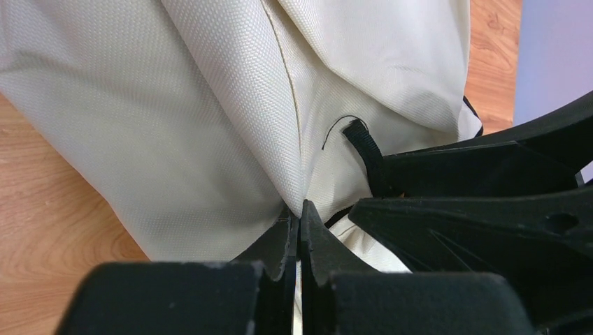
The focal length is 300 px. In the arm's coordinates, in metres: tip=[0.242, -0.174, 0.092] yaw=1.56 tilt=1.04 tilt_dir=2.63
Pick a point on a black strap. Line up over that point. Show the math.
Black strap: at (356, 134)
Going straight down, the gripper lands at: (222, 190)
Offset right in the image ≈ 0.026 m
Offset up in the image ≈ 0.036 m
Image right, in the arm's axes = (cos(yaw), sin(yaw)) = (cos(1.56), sin(1.56)) = (0.011, 1.000)
Image up, in the arm's axes = (-sin(yaw), cos(yaw)) = (-1.000, 0.011)
Move = offset right * image right + offset up * image up = 0.026 * (0.011, 1.000) + 0.036 * (-1.000, 0.011) = (-0.036, 0.026) m
New position = tip + move = (0.242, -0.174) + (-0.036, 0.026) = (0.206, -0.148) m
Distance to move = sqrt((-0.036)^2 + 0.026^2) = 0.044 m
Lined up before moving (within 0.02 m)? 0.044 >= 0.02, so no
